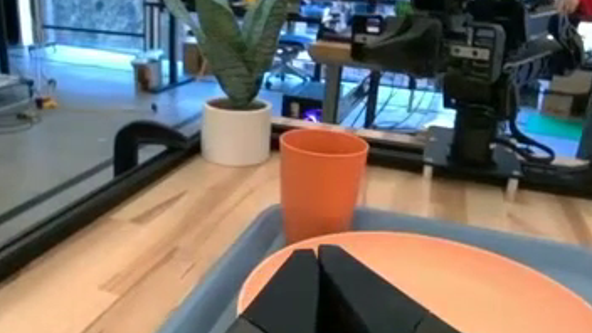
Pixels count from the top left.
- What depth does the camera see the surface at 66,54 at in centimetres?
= 452
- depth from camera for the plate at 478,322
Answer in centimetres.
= 42
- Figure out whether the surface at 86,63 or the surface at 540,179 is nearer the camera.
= surface at 540,179
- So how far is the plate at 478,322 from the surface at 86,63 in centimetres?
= 474
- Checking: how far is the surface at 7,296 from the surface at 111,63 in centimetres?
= 442
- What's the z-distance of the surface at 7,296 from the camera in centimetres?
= 40
